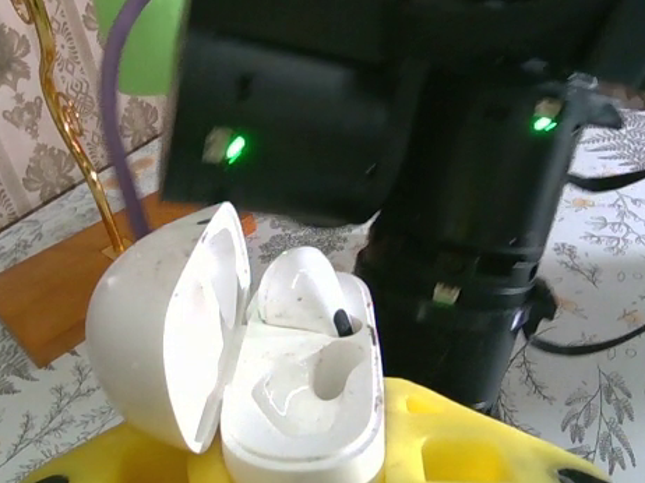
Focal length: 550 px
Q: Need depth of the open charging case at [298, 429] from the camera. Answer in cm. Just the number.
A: 6.5
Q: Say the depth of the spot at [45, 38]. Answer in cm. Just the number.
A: 34.6
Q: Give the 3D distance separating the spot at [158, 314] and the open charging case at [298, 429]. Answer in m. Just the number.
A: 0.021
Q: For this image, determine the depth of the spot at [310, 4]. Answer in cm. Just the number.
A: 12.2
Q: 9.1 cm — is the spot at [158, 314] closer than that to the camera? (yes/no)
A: yes
